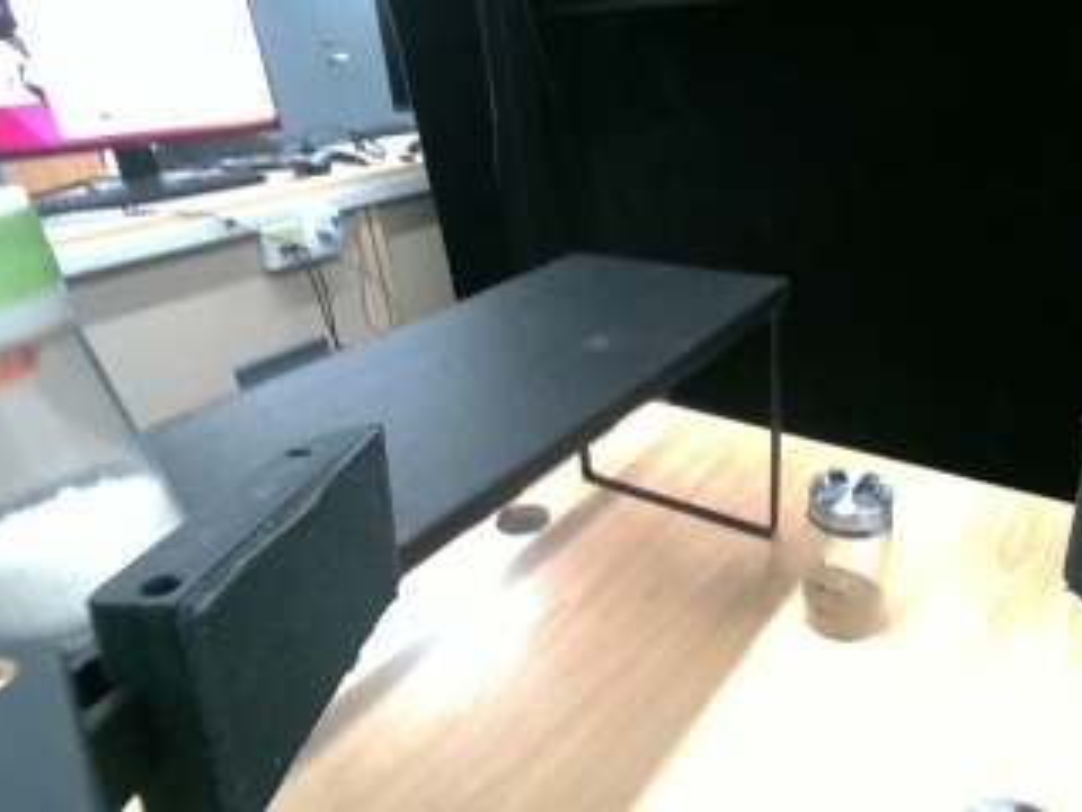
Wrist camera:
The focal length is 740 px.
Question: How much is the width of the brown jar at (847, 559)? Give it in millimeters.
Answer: Maybe 56mm.

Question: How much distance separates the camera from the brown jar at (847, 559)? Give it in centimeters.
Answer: Roughly 50.2cm from the viewpoint.

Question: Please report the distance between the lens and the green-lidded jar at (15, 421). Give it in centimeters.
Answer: The green-lidded jar at (15, 421) sits about 20.9cm away.

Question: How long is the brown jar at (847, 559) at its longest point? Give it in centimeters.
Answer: It's about 12.5cm long.

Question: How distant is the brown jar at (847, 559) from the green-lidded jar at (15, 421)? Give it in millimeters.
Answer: That's roughly 442mm.

